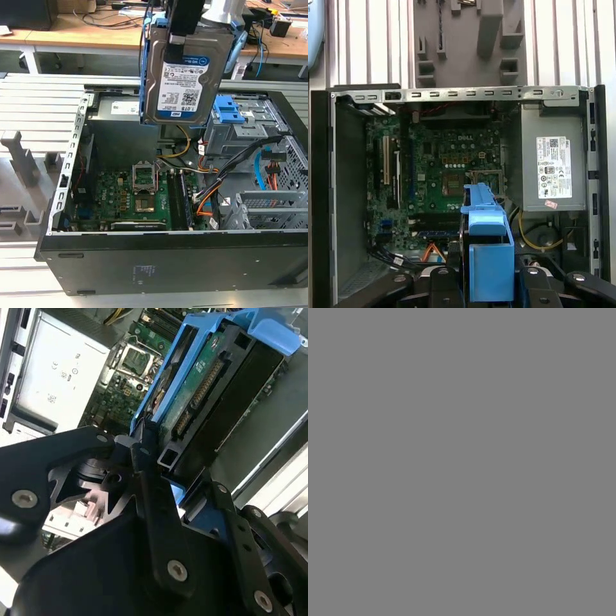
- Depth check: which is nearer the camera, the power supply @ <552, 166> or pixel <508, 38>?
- The power supply @ <552, 166>.
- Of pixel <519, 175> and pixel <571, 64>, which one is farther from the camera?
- Pixel <571, 64>.
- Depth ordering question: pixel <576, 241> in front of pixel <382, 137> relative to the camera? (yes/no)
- Yes.
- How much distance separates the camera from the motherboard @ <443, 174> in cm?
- 45.9cm.
